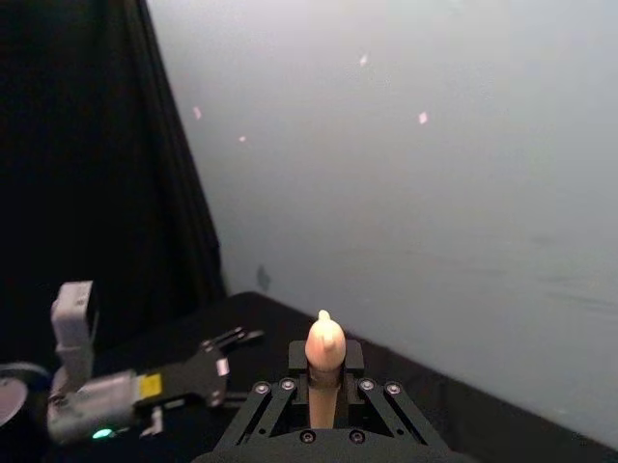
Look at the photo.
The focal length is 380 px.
How far back from the lens is point column 202, row 396? Tell me briefly.
Roughly 391 mm from the viewpoint.
distance from the handle at column 325, row 360 to point column 59, row 140? Tell me briefly.
That's roughly 945 mm.
I'm wondering how far point column 76, row 424 is from point column 202, row 396. Tell me briefly.
~117 mm
How far is point column 76, row 424 from me, looking through this camera? Tell me briefly.
It's roughly 361 mm from the lens.
